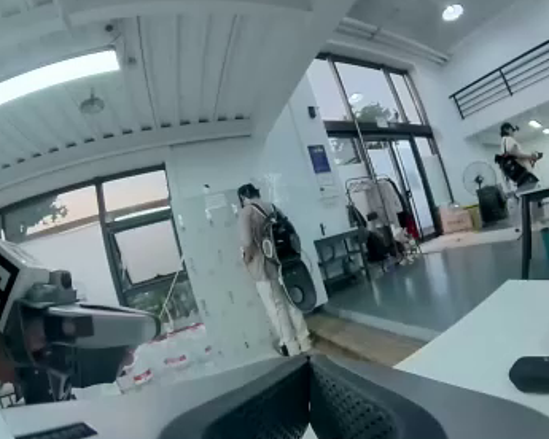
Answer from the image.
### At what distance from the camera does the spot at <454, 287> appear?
180.3 cm

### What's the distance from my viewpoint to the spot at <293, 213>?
316.1 cm

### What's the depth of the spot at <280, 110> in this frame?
272.1 cm

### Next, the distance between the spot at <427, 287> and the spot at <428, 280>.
18.1 cm

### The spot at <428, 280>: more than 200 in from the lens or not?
nope

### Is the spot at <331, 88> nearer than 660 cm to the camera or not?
yep

